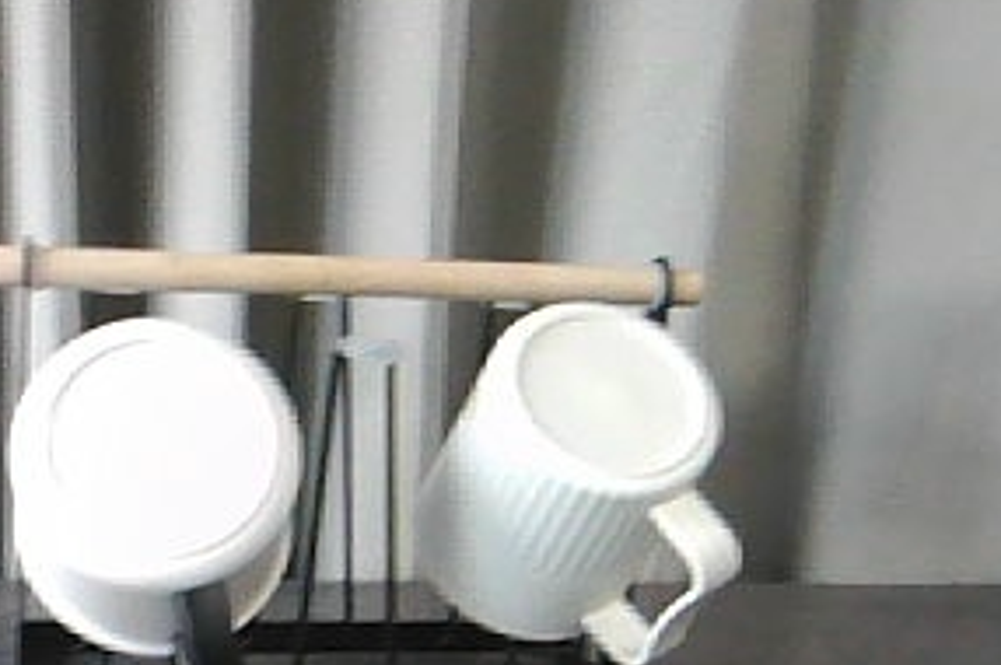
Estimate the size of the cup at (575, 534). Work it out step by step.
Actual size: about 11.5 cm
Edges: (522, 638), (675, 343)
Size in pixels = sqrt((675 - 522)^2 + (638 - 343)^2) = 332 px
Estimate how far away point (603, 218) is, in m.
0.740
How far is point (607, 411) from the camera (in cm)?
53.2
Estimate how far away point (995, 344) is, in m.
0.785
